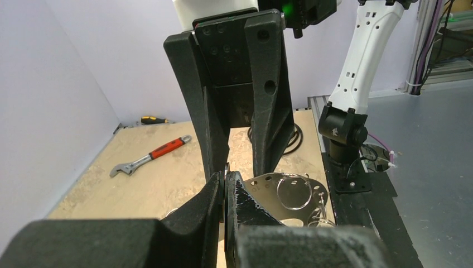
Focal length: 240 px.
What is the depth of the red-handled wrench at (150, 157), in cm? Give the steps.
True size ~ 25.1 cm
Endpoints: (110, 176), (189, 140)
Size in pixels = sqrt((189 - 110)**2 + (176 - 140)**2) = 87 px
Distance from the camera = focal length * true size / size in pixels = 240 * 25.1 / 87 = 69.2 cm
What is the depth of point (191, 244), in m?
0.044
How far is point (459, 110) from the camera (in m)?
0.617
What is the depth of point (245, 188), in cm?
11.4
